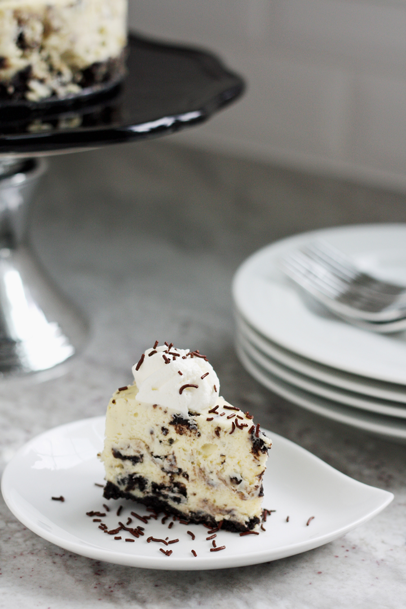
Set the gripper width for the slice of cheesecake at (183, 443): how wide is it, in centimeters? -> Approximately 7.1 centimeters
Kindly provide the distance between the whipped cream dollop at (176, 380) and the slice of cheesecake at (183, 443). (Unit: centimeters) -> Approximately 3.0 centimeters
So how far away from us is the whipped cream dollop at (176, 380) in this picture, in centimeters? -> Approximately 50.2 centimeters
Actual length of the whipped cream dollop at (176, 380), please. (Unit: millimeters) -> Approximately 41 millimeters
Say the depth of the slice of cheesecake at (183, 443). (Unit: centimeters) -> Approximately 50.8 centimeters
